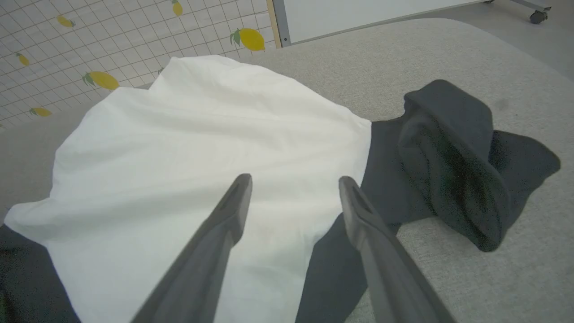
Checking pixel (x=318, y=149) against pixel (x=414, y=39), the farther from the camera turns out to be pixel (x=414, y=39).
The camera sees pixel (x=416, y=239) at a depth of 16.5 cm.
From pixel (x=414, y=39) to pixel (x=528, y=107) it is 18.3 cm.
Comparing how far pixel (x=84, y=71) and pixel (x=263, y=220) are from the camera, the nearer is pixel (x=263, y=220).
The scene depth at pixel (x=143, y=191) is 20.2 cm.
Pixel (x=528, y=107) sits 21.1 cm from the camera.
The distance of pixel (x=84, y=71) from pixel (x=263, y=220) is about 103.1 cm.
